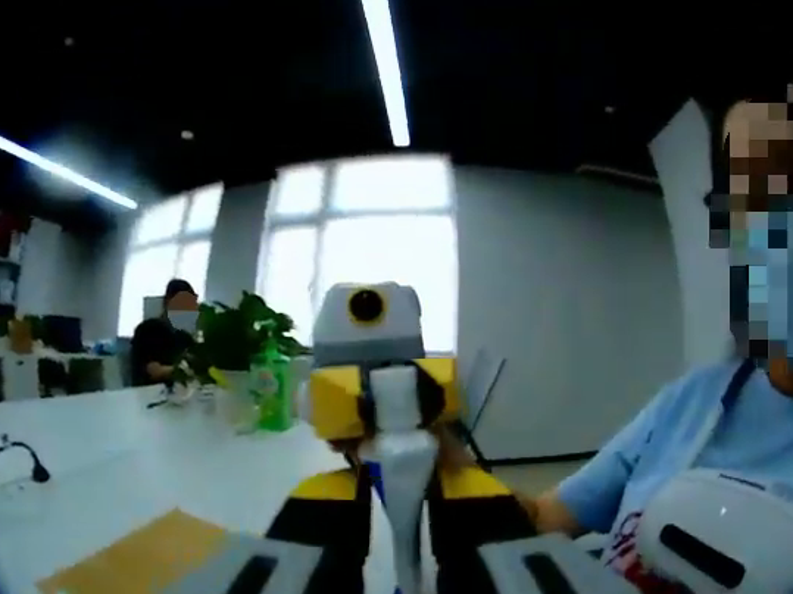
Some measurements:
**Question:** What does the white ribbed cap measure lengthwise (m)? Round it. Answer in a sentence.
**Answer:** At its longest, the white ribbed cap measures roughly 0.02 m.

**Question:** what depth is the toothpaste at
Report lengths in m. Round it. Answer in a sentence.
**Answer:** The z-distance from the camera to the toothpaste is 0.09 m.

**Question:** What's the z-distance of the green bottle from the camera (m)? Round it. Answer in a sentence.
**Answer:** The camera sees the green bottle at a depth of 0.66 m.

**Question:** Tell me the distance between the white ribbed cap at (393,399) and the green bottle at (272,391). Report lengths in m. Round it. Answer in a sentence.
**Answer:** The distance separating the white ribbed cap and the green bottle is roughly 0.66 m.

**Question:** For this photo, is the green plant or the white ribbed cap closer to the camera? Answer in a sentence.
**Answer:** Comparing the green plant with the white ribbed cap, the nearer to the camera is the white ribbed cap.

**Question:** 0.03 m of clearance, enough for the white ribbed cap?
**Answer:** Yes

